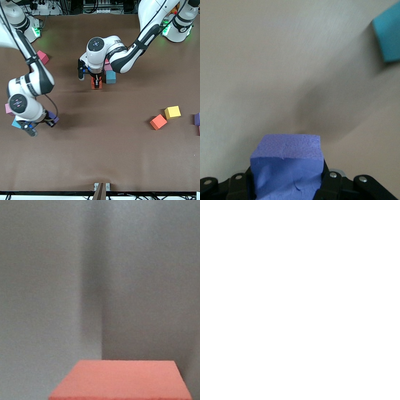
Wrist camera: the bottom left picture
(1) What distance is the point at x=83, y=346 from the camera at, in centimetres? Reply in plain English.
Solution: The distance from the camera to the point at x=83, y=346 is 21.2 centimetres.
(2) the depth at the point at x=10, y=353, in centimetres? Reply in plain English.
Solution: The camera is separated from the point at x=10, y=353 by 22.1 centimetres.
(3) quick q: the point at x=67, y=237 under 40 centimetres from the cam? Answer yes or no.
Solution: yes
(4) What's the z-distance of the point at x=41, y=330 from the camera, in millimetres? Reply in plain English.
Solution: The estimated depth of the point at x=41, y=330 from the camera is 217 millimetres.
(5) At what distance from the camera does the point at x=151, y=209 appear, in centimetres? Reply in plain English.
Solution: The point at x=151, y=209 is at a depth of 20.3 centimetres.
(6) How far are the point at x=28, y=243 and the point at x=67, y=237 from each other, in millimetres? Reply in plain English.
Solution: The direct distance between the point at x=28, y=243 and the point at x=67, y=237 works out to 30 millimetres.
